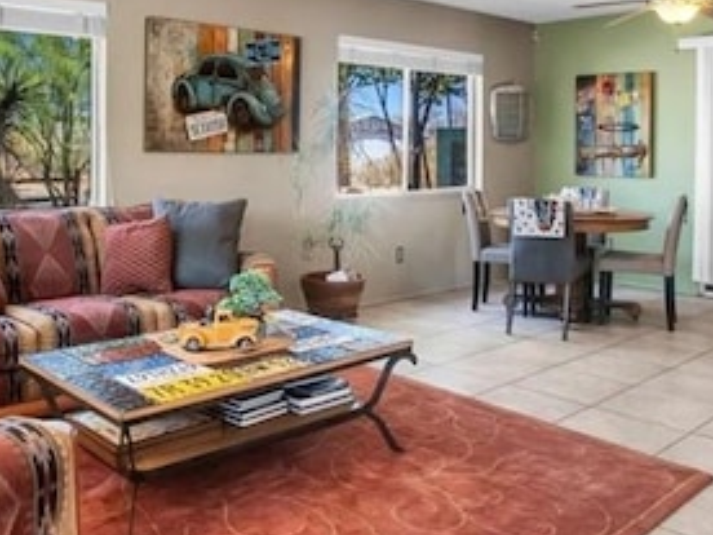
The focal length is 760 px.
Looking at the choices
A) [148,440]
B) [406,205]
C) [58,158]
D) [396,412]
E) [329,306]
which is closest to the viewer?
[148,440]

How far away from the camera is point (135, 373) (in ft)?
8.54

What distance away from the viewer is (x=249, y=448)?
2.74 meters

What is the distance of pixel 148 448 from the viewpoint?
8.59ft

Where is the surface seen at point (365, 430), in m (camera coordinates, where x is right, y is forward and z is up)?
(0.02, 3.45, -0.69)

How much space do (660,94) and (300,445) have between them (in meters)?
5.06

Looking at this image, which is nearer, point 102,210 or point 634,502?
point 634,502

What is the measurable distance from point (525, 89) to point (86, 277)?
494 cm

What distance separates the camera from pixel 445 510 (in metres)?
2.76

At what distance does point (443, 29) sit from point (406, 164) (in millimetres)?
1226

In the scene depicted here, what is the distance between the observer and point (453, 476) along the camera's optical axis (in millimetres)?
3022

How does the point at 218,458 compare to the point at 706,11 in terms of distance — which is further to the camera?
the point at 706,11

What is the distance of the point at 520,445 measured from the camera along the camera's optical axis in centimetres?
334

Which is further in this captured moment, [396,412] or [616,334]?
[616,334]

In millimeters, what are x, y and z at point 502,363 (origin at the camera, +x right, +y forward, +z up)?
(813, 4560, -520)

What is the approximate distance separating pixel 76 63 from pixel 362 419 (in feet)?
8.70

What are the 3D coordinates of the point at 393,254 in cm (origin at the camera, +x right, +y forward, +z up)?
(28, 631, 13)

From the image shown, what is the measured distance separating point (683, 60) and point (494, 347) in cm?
342

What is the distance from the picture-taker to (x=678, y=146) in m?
6.73

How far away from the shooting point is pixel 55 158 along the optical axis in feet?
14.2

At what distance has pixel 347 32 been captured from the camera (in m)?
5.71

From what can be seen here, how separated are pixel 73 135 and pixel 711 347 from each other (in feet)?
13.6

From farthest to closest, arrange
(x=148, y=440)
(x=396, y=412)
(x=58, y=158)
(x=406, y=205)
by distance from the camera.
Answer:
(x=406, y=205) > (x=58, y=158) > (x=396, y=412) > (x=148, y=440)
